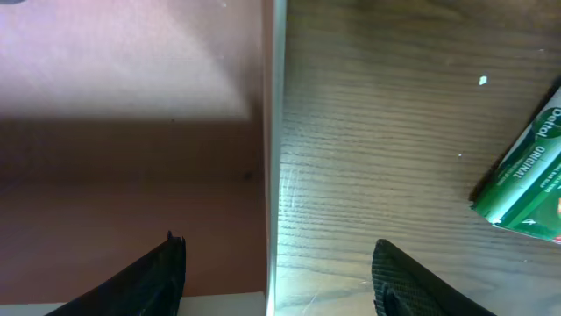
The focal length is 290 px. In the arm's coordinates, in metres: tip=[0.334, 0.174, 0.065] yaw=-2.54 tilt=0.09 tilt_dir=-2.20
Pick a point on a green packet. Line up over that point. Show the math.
Green packet: at (517, 202)
Spot straight below the gripper: (266, 166)
Error right in the image ≈ 0.139 m
Error up in the image ≈ -0.015 m
Image right, in the arm's axes = (cos(yaw), sin(yaw)) = (cos(-2.54), sin(-2.54)) = (-0.824, -0.566)
Image up, in the arm's axes = (-sin(yaw), cos(yaw)) = (0.566, -0.824)
Move = error right × image right + error up × image up = 0.139 × (-0.824, -0.566) + (-0.015) × (0.566, -0.824) = (-0.123, -0.066) m
Target = tip + move = (0.334, 0.174) + (-0.123, -0.066) = (0.211, 0.108) m
Length of the move = √((-0.123)² + (-0.066)²) = 0.140 m
Lined up to begin with (within 0.02 m)? 0.140 ≥ 0.02, so no
